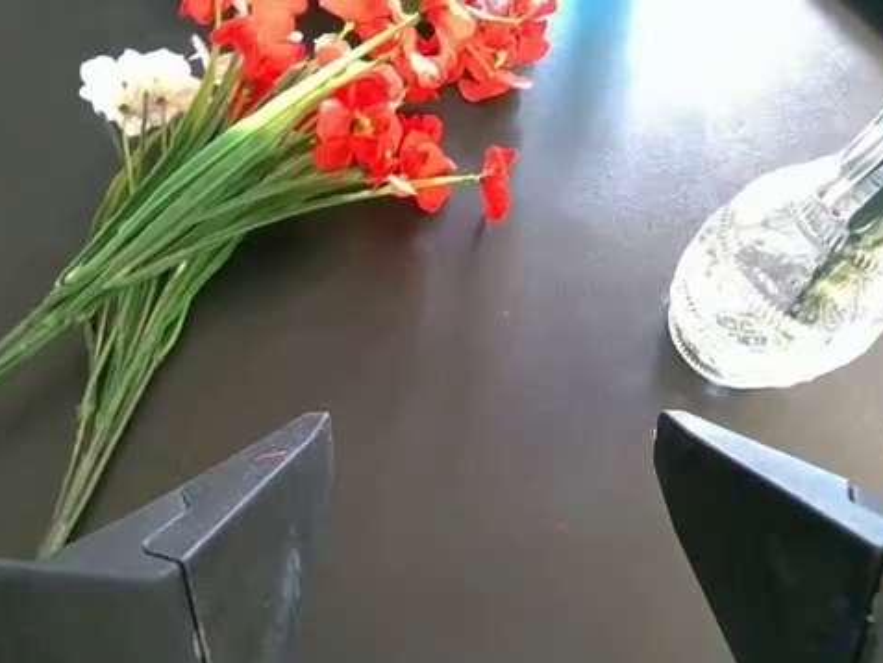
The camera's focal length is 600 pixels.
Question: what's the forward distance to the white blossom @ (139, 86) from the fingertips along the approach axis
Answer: Roughly 15.7 cm

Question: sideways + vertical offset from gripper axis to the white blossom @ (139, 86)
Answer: 13.1 cm to the left, 6.5 cm up

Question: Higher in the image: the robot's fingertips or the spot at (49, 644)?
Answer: The robot's fingertips

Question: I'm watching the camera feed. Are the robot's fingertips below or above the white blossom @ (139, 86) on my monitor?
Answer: Below

